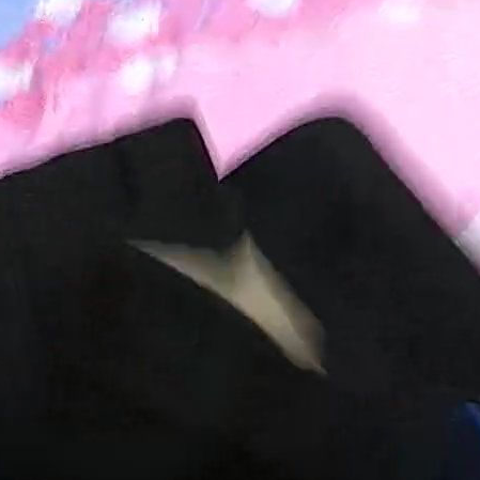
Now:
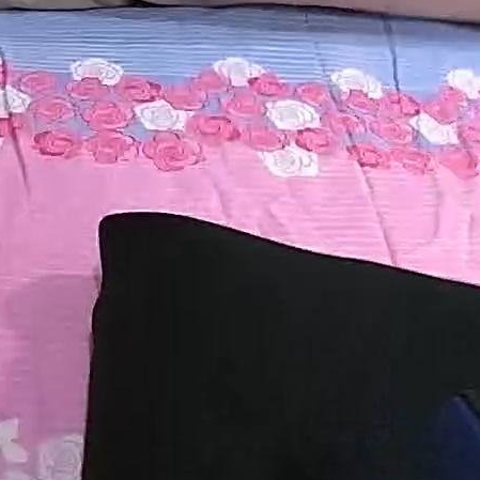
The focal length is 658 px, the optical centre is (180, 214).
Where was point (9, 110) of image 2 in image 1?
out of view
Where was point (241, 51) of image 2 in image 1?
out of view
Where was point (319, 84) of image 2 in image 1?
out of view
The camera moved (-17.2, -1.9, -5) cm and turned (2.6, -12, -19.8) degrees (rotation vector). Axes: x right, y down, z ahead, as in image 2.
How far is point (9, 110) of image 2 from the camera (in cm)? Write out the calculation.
Same point in image 1: out of view, so can't triangulate
Estimated depth ≈ 40.6 cm
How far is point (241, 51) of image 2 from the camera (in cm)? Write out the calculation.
Same point in image 1: out of view, so can't triangulate
Estimated depth ≈ 48.4 cm
